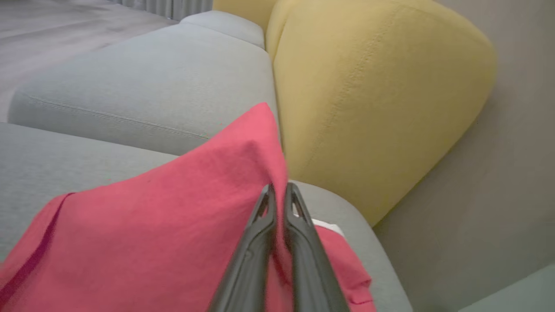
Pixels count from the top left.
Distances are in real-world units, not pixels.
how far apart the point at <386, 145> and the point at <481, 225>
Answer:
about 23.0cm
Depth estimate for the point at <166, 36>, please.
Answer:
about 77.1cm
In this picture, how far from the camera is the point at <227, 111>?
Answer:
about 49.0cm
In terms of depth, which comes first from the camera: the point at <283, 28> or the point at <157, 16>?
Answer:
the point at <283, 28>
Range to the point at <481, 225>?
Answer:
about 38.3cm
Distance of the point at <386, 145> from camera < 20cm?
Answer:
nope
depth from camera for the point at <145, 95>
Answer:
about 43.4cm
